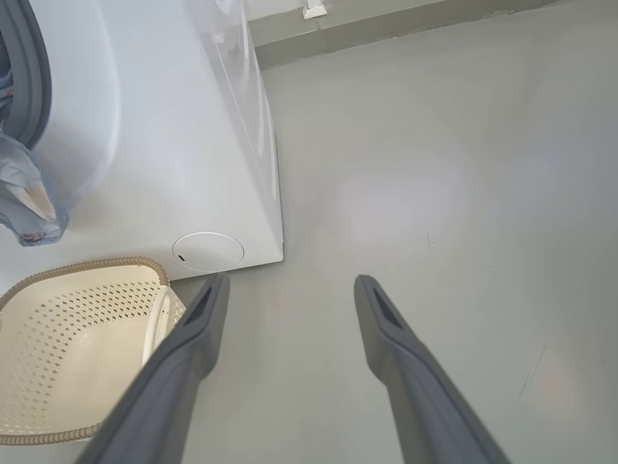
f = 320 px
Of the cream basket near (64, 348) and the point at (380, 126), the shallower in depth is the cream basket near (64, 348).
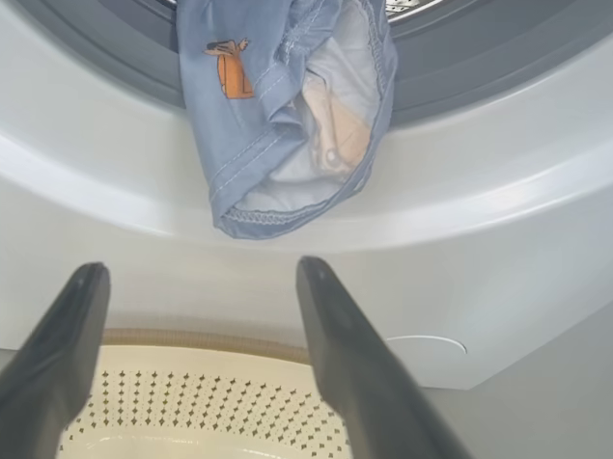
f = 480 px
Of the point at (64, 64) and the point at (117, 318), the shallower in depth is the point at (64, 64).
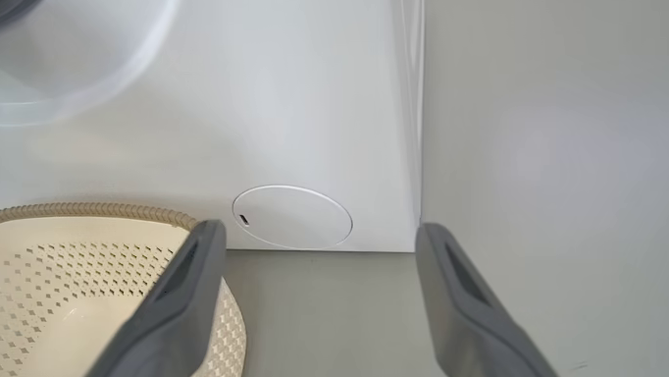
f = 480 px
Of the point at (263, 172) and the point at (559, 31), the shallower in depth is the point at (263, 172).
